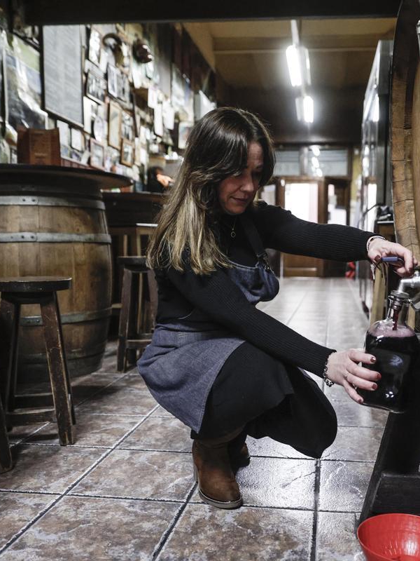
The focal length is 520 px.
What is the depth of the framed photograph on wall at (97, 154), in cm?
552.3
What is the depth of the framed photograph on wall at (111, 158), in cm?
588.7
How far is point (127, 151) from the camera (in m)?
6.395
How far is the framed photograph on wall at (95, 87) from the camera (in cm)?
552.0
